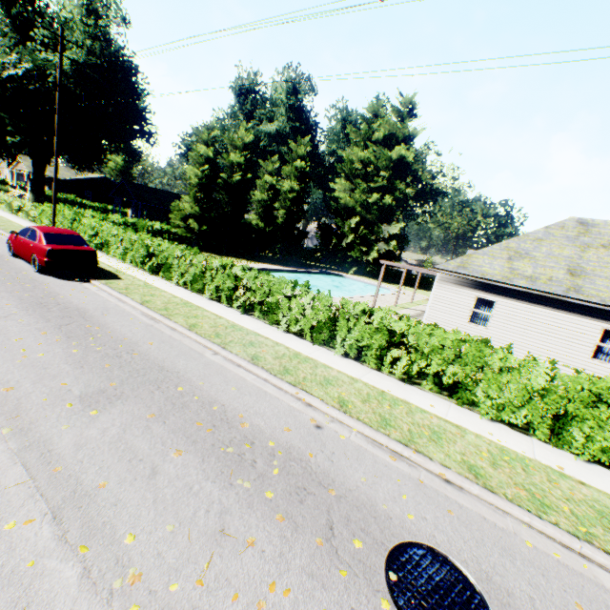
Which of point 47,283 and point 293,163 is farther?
point 293,163

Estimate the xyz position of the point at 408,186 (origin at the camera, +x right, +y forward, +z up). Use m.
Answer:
(14.45, 42.62, 16.58)

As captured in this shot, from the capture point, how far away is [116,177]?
6681 centimetres

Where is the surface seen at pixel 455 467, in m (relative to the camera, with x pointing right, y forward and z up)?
(2.66, 5.41, -2.88)

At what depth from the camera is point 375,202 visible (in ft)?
140

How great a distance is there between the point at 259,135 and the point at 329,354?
44.2m

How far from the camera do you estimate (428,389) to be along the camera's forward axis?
28.2 feet

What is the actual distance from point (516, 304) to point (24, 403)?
1789 cm

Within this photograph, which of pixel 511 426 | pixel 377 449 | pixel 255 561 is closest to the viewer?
pixel 255 561

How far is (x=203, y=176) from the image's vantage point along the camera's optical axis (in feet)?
97.1

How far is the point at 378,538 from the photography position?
384 centimetres

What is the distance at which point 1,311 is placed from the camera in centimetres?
784

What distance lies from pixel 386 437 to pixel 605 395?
482 centimetres

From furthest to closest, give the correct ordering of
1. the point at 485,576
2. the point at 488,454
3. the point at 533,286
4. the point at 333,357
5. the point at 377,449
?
the point at 533,286, the point at 333,357, the point at 488,454, the point at 377,449, the point at 485,576

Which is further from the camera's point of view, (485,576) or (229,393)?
(229,393)

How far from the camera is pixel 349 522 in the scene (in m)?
3.98

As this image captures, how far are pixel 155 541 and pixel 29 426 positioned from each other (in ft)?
9.02

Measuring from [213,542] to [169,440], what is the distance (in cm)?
181

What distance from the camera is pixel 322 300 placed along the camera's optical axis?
10008 mm

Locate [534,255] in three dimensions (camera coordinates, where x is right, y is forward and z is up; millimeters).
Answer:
(11837, 15750, 2535)

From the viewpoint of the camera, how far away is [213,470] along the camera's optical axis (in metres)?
4.33

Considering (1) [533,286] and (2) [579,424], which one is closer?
(2) [579,424]

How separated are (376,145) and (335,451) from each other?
45120mm
